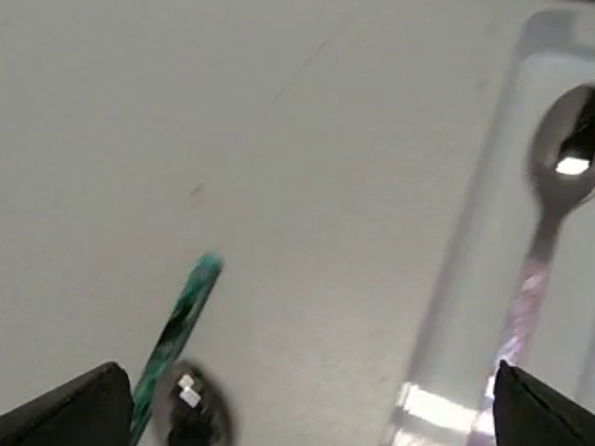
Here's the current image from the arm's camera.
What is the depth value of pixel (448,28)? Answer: 409 mm from the camera.
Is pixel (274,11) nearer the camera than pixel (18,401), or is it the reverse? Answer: Pixel (18,401), it seems.
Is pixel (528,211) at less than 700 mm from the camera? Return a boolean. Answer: true
